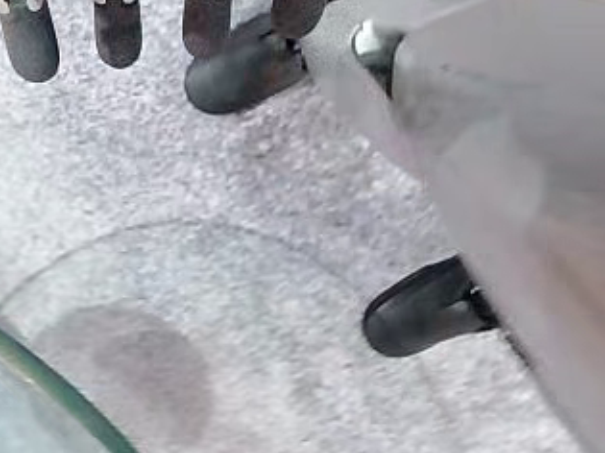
If you measured from the camera, would the spot at pixel x=66, y=112 or the spot at pixel x=202, y=379 be closer?
Answer: spot at pixel x=66, y=112
Measured from the camera, is the spot at pixel x=483, y=265 farther than the spot at pixel x=154, y=404? (yes/no)
Answer: No.
How far is the spot at pixel x=446, y=350 from me, looking through this camera in m?
Answer: 0.703
Estimate the camera's range to the spot at pixel x=469, y=119. [m]
Answer: 0.184
Taking depth into account, what's the distance between the spot at pixel x=202, y=379 and the spot at pixel x=154, y=404 in m?
Answer: 0.067
